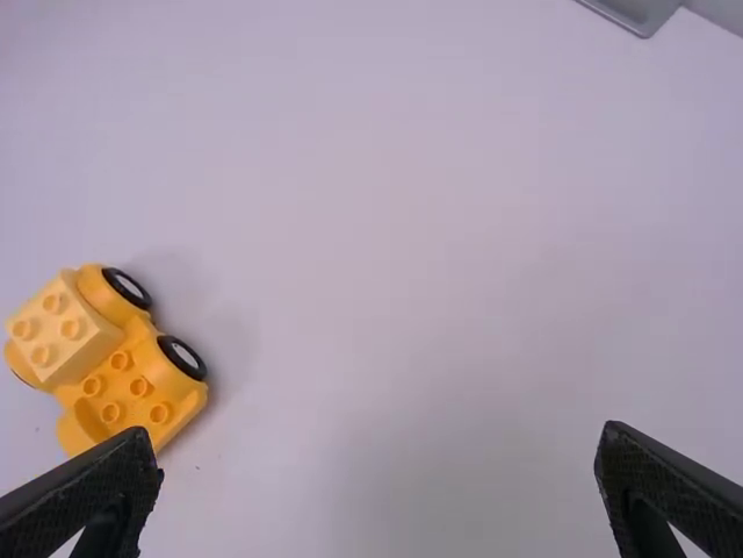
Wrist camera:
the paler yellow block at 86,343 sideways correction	12.3 cm left.
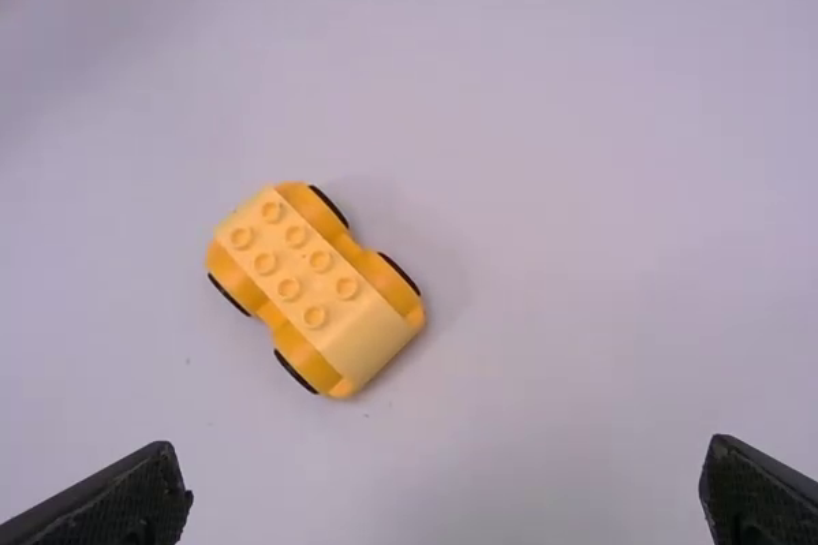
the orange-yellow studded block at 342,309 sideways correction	3.8 cm left.
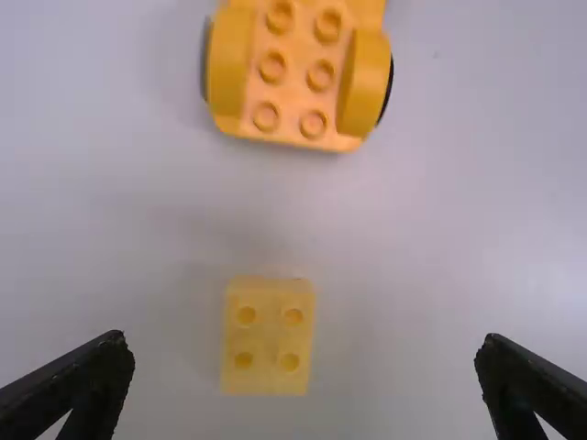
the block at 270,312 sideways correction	1.2 cm left.
